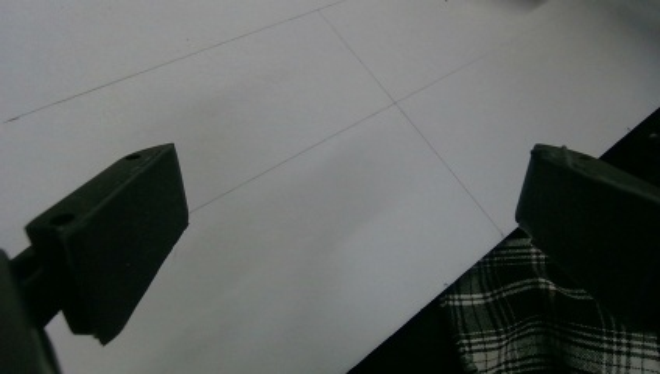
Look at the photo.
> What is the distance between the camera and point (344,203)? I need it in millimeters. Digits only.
190
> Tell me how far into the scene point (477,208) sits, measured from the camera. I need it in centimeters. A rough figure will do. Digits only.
20
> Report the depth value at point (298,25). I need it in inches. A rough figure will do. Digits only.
9
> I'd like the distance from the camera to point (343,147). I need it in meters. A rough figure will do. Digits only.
0.20
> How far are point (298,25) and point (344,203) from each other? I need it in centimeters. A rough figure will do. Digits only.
13
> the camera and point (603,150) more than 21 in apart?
no
